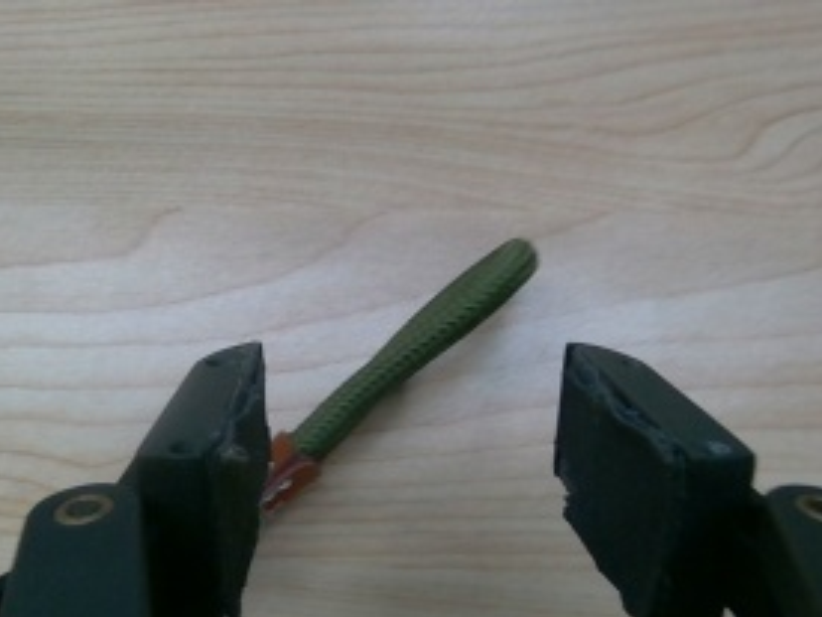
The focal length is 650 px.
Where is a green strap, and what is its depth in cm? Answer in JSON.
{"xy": [480, 290], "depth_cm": 13.3}
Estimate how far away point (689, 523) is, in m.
0.071
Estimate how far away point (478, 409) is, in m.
0.151
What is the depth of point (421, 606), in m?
0.143
